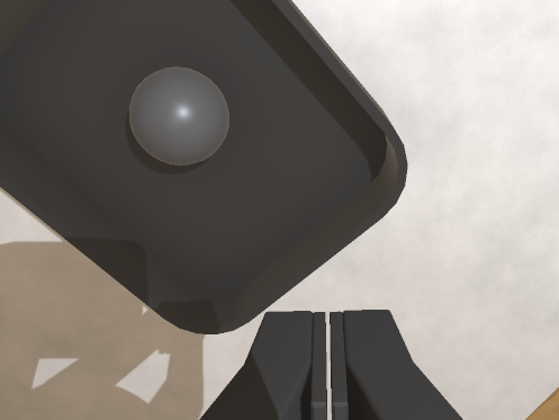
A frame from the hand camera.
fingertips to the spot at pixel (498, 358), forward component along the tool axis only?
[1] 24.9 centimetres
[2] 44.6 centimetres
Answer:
[1] 24.9 centimetres
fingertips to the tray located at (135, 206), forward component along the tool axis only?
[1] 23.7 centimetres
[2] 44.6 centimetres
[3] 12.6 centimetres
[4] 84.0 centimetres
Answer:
[1] 23.7 centimetres
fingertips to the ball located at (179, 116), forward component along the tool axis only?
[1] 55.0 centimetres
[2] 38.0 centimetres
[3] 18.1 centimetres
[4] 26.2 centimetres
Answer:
[3] 18.1 centimetres
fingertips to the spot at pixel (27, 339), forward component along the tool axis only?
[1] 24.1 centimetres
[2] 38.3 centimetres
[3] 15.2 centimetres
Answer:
[1] 24.1 centimetres
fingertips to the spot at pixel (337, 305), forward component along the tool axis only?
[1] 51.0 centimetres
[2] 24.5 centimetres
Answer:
[2] 24.5 centimetres
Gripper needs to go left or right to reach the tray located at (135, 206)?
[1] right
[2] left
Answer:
[2] left
